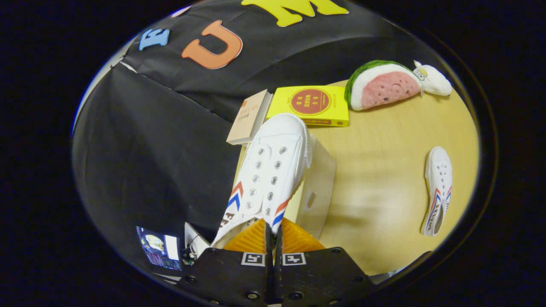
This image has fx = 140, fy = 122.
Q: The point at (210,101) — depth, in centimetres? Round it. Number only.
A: 72
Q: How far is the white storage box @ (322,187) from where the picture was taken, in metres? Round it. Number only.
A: 0.28
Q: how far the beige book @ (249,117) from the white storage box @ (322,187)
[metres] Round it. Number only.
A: 0.39
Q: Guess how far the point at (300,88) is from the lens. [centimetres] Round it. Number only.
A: 44
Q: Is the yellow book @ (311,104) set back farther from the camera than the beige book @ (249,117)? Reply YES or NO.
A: NO
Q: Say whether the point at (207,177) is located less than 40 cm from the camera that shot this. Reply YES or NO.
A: NO
